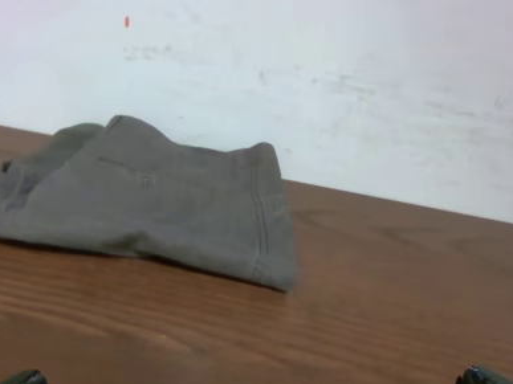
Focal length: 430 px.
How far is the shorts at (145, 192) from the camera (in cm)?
43.9
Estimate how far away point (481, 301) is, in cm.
44.1
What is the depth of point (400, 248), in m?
0.502
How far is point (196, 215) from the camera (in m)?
0.436
